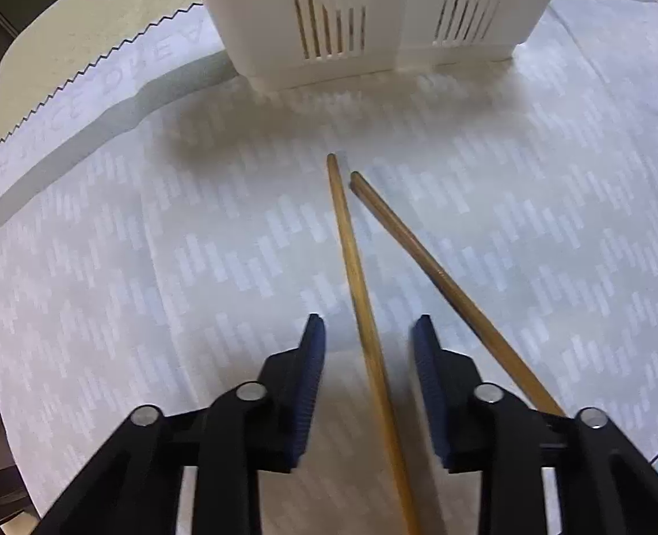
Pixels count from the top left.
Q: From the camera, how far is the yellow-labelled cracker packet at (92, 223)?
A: I can't answer that: there isn't a yellow-labelled cracker packet in the photo.
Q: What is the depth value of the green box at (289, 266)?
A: I'd need a view that shows the green box, and this one doesn't.
Q: Find a white patterned tablecloth. Give the pixel, then the depth in cm.
A: (573, 219), 12.8 centimetres
